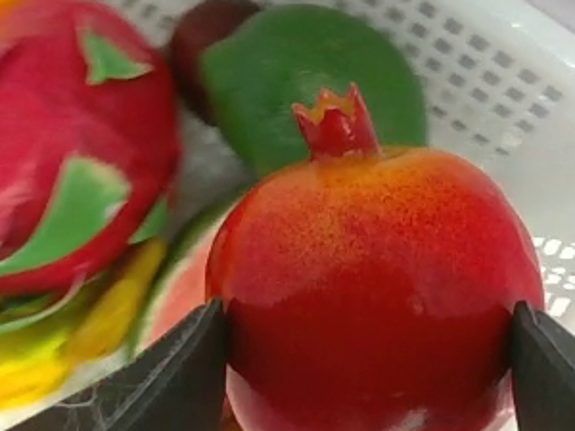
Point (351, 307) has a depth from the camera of 12.8 centimetres.
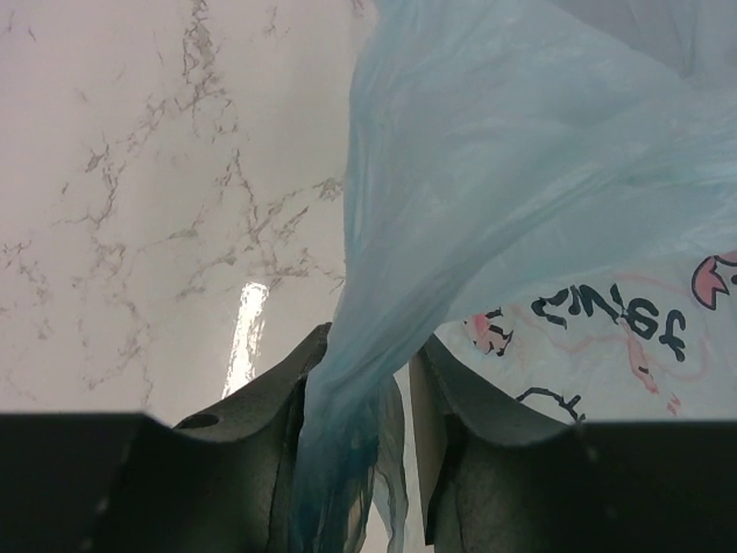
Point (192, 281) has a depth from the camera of 26.5 centimetres.
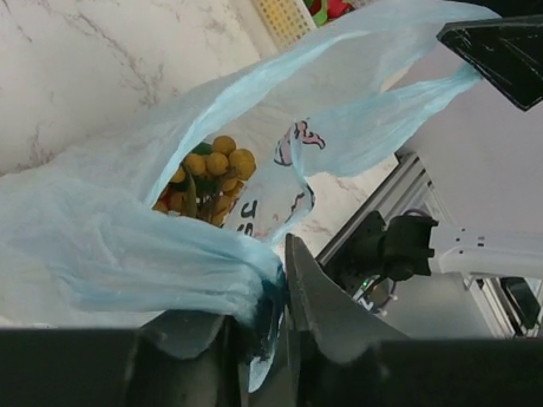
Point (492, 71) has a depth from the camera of 31.1 centimetres.
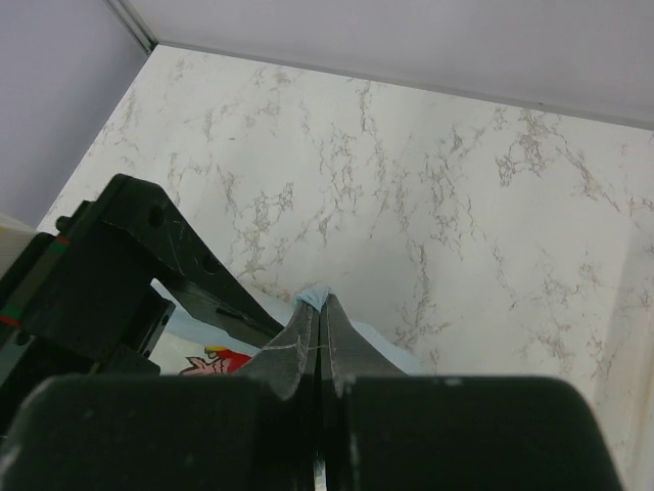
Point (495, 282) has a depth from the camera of 51.3 centimetres.
